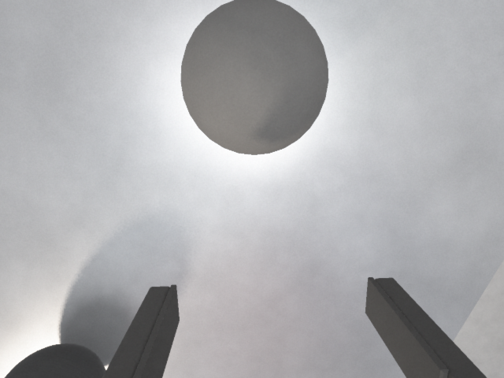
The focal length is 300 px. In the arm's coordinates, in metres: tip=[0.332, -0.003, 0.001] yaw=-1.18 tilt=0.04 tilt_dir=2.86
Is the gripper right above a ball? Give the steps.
Ball: at (254, 75)
Going straight down, the gripper lands at: (262, 218)
Error right in the image ≈ -0.005 m
Error up in the image ≈ 0.079 m
Image right, in the arm's axes = (cos(yaw), sin(yaw)) = (cos(-1.18), sin(-1.18)) = (0.381, -0.925)
Image up, in the arm's axes = (-sin(yaw), cos(yaw)) = (0.925, 0.381)
Move = error right · image right + error up · image up = -0.005 · (0.381, -0.925) + 0.079 · (0.925, 0.381) = (0.071, 0.035) m
Target = tip + move = (0.332, -0.003) + (0.071, 0.035) = (0.403, 0.032) m
Distance to move = √(0.071² + 0.035²) = 0.079 m
Lined up (within 0.02 m)? 0.079 ≥ 0.02, so no
